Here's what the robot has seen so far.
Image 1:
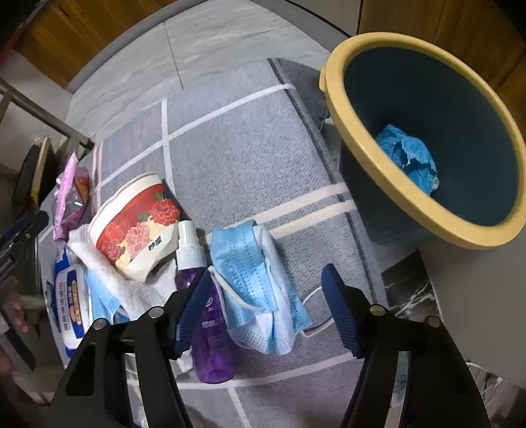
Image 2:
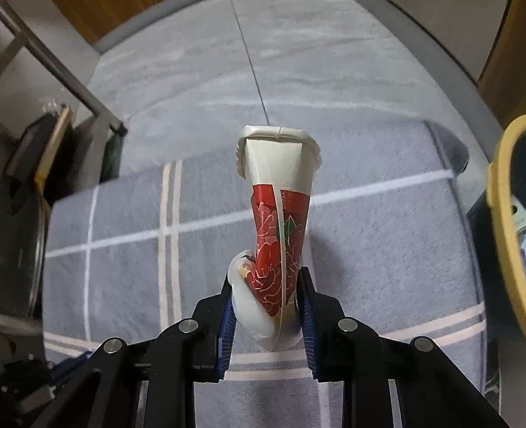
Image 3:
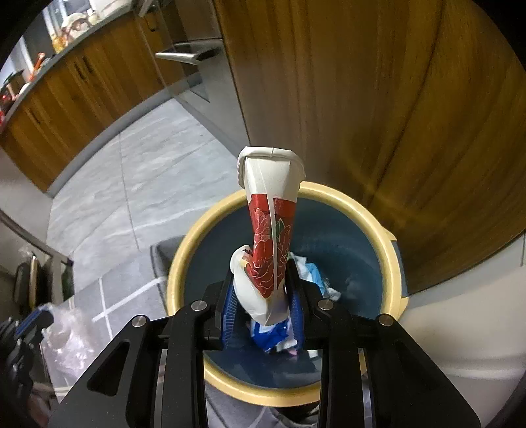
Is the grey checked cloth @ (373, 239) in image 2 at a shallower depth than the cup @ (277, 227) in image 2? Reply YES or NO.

NO

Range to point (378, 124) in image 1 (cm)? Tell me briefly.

28.9 centimetres from the camera.

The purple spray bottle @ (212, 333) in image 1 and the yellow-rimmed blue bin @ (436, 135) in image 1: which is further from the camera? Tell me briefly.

Probably the yellow-rimmed blue bin.

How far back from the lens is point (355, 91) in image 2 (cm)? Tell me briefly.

It's roughly 50.4 centimetres from the lens.

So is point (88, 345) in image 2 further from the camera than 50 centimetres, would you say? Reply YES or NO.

NO

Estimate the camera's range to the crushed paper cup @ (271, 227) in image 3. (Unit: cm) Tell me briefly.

Depth: 8.8 centimetres.

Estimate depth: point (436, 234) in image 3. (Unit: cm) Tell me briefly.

Around 14.2 centimetres.

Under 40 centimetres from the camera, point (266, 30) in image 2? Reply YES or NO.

NO

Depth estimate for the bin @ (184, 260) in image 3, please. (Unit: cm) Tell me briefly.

It's roughly 23.1 centimetres from the lens.

